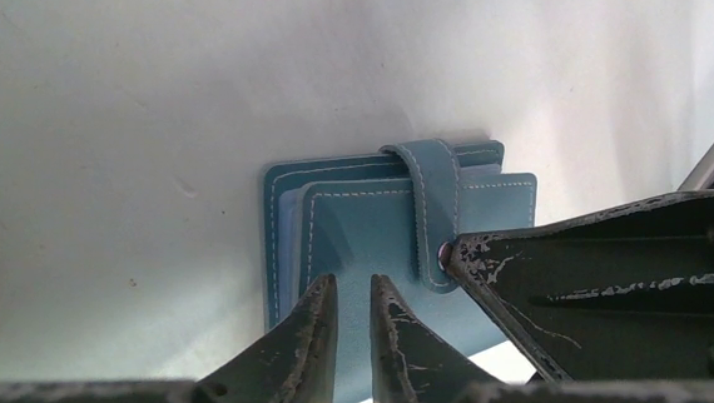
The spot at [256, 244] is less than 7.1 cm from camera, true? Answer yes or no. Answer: no
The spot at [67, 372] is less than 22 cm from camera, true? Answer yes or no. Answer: yes
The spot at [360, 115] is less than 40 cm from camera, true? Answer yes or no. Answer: yes
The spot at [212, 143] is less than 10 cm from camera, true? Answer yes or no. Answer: no
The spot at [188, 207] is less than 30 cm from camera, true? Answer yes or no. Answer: yes
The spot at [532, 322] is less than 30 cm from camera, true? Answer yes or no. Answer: yes
